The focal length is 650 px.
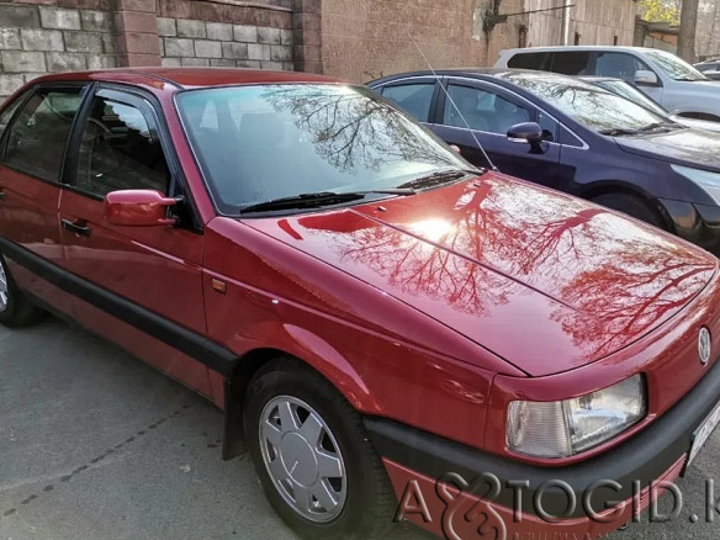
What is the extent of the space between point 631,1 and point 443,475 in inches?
937

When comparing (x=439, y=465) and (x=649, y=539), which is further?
(x=649, y=539)

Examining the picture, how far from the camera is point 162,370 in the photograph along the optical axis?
9.48 ft

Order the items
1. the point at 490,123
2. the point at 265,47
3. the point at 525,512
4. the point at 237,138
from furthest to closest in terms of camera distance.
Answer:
the point at 265,47 > the point at 490,123 > the point at 237,138 > the point at 525,512

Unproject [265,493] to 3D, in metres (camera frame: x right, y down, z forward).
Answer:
(-0.36, 0.86, 2.49)

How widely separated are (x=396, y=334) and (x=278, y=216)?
83 centimetres

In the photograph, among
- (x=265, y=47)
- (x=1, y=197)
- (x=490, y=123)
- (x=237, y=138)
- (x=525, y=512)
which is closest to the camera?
(x=525, y=512)

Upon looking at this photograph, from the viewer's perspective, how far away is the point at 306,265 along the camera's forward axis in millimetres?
2159

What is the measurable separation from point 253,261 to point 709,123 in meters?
6.97

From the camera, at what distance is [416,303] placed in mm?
1959

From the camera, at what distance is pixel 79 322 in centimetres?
343

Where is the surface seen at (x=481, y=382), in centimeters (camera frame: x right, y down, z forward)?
(33, 30, 175)

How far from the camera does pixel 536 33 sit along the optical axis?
17.3m

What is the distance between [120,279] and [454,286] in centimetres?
165

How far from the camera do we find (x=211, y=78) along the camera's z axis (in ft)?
10.4

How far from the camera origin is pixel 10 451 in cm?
295

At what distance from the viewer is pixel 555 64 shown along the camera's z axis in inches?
399

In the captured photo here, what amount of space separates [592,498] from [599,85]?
5726mm

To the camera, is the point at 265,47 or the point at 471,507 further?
the point at 265,47

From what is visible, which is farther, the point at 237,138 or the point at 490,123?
the point at 490,123

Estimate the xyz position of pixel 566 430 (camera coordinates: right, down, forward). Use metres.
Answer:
(0.56, 0.44, 1.78)

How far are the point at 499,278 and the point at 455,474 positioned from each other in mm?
669

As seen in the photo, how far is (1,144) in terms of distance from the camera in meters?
3.96
